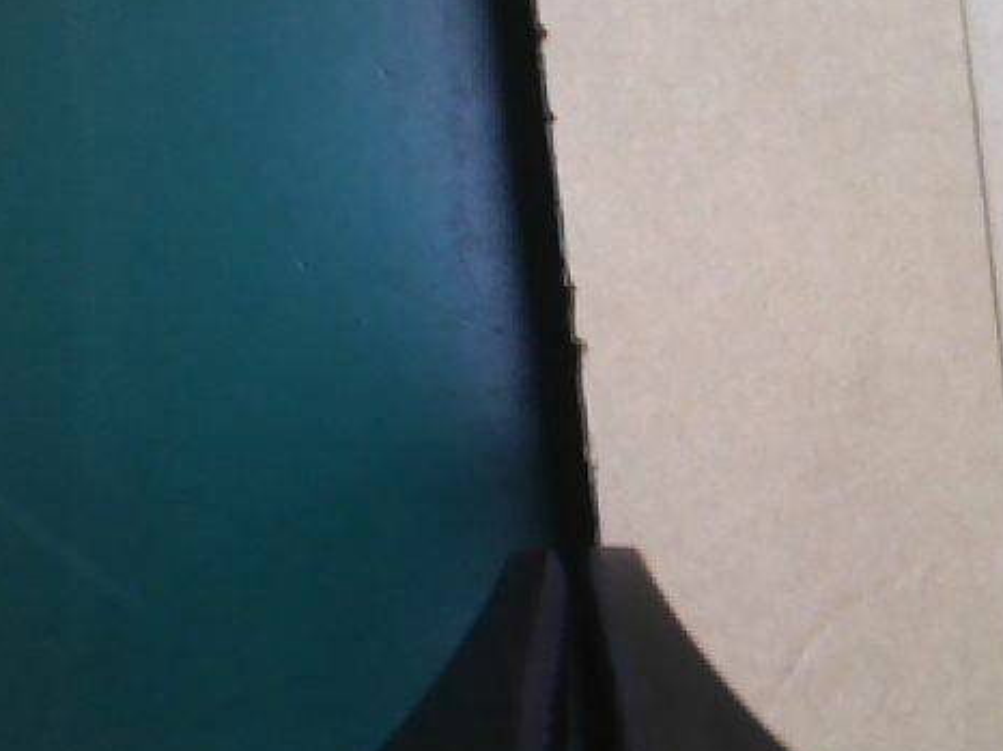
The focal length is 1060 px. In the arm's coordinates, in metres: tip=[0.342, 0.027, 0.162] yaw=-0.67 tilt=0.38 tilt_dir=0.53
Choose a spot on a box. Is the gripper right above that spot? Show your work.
Box: at (790, 315)
Where the gripper would land: (510, 506)
Offset right in the image ≈ 0.058 m
Offset up in the image ≈ 0.036 m
Image right, in the arm's axes = (cos(yaw), sin(yaw)) = (cos(-0.67), sin(-0.67)) = (0.784, -0.621)
Image up, in the arm's axes = (-sin(yaw), cos(yaw)) = (0.621, 0.784)
Move = offset right × image right + offset up × image up = 0.058 × (0.784, -0.621) + 0.036 × (0.621, 0.784) = (0.068, -0.008) m
Target = tip + move = (0.342, 0.027) + (0.068, -0.008) = (0.410, 0.019) m
Length of the move = √(0.068² + (-0.008)²) = 0.068 m
Lined up (within 0.02 m)? 0.068 ≥ 0.02, so no
